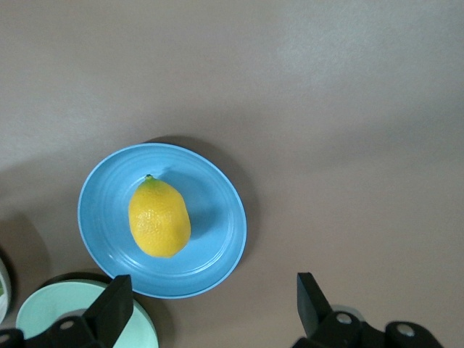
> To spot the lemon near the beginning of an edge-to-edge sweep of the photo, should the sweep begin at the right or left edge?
left
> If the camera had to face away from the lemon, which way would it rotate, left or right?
right
